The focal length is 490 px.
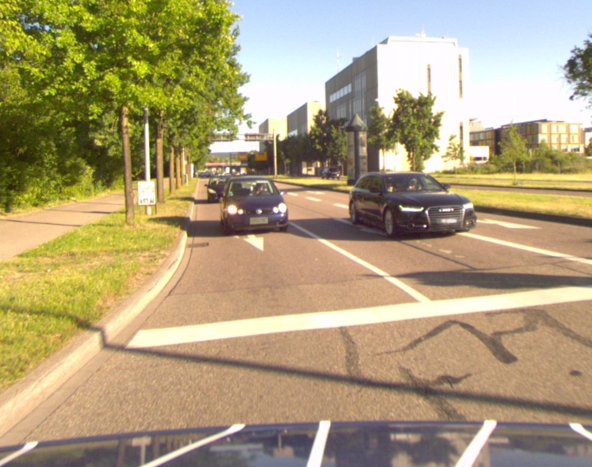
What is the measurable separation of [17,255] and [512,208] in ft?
43.1

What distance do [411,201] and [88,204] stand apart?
1931 centimetres

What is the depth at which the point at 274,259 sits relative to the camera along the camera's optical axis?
9.60 meters

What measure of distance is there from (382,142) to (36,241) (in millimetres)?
55147

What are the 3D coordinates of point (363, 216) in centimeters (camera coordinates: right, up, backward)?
(176, 44, -1233)

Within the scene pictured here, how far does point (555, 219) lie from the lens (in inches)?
478

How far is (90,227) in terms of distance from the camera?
577 inches

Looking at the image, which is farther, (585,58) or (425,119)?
(425,119)

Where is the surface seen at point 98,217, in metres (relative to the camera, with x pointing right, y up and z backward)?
(-7.06, 0.65, -18.26)

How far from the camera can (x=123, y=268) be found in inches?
340

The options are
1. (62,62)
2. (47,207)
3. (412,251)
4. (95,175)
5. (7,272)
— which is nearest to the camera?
(7,272)

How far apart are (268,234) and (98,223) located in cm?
593

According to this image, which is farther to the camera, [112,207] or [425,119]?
[425,119]

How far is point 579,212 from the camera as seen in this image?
13488 millimetres

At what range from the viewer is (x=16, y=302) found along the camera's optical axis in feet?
20.9

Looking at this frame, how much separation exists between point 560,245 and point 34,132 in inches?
713

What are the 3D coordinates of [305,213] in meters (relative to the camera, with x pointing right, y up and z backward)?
(0.41, 0.79, -18.33)

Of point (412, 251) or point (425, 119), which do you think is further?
point (425, 119)

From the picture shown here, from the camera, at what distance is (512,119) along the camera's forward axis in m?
37.2

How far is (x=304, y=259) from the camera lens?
9.29m

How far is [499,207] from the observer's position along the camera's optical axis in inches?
607

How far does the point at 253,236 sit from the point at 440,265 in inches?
239

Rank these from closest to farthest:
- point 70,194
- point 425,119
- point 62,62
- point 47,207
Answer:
1. point 62,62
2. point 47,207
3. point 70,194
4. point 425,119
